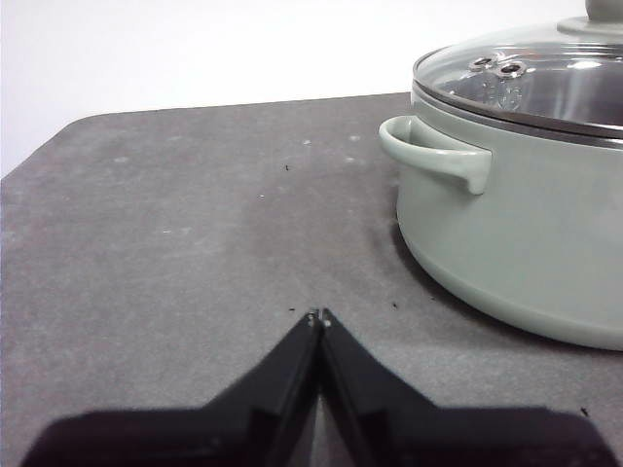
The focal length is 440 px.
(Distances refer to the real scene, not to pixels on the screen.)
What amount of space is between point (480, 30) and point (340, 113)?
0.943 ft

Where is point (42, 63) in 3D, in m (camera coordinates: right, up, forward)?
(-0.419, 0.259, 0.672)

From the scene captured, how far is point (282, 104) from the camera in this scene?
732mm

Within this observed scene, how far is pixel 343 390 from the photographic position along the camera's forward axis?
8.5 cm

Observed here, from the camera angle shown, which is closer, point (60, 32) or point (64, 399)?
point (64, 399)

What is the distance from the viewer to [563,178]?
0.208 m

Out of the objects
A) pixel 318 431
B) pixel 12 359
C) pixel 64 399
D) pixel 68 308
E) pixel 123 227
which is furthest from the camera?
pixel 123 227

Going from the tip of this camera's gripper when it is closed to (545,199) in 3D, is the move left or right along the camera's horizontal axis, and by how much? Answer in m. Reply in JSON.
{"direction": "right", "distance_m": 0.111}

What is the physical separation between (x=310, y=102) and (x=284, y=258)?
44.7 centimetres

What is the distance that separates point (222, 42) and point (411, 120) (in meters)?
0.518

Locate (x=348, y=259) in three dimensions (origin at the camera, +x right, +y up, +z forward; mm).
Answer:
(24, -20, 358)

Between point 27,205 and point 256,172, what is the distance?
0.238 metres

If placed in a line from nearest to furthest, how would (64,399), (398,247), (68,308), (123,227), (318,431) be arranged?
(318,431)
(64,399)
(68,308)
(398,247)
(123,227)

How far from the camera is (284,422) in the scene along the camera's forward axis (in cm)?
7.8

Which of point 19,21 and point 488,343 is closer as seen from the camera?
point 488,343

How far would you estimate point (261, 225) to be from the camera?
40.8 cm

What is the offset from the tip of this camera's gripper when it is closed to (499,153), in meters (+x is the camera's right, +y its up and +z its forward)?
(0.091, 0.068, 0.091)

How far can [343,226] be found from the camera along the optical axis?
15.83 inches

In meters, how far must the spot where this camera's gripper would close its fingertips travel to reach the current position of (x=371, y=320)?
0.172

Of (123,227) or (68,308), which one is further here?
(123,227)

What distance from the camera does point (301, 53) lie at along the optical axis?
0.723m

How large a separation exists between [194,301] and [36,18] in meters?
0.581

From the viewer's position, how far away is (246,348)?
0.921 feet

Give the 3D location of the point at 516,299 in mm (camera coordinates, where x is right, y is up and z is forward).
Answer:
(111, -37, 250)

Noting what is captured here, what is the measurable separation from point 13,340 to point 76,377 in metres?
0.066

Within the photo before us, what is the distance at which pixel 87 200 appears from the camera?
0.465 metres

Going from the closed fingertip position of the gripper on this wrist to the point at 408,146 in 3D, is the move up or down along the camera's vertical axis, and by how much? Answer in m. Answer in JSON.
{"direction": "up", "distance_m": 0.074}
